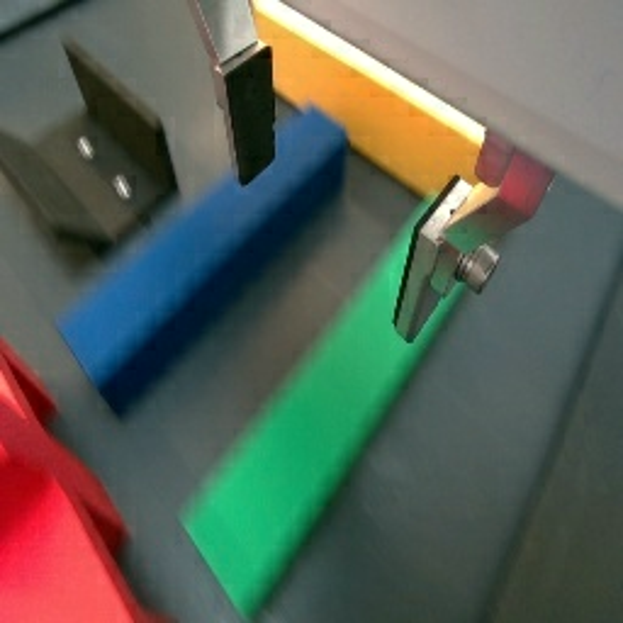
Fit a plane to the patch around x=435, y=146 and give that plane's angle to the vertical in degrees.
Around 0 deg.
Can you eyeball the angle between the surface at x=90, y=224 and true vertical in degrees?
Around 40 deg.
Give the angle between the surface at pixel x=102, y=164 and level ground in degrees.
Around 0 deg.
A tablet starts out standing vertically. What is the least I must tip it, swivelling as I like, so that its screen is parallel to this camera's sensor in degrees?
Around 56 deg.
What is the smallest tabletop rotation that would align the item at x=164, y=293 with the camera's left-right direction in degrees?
Around 47 deg.
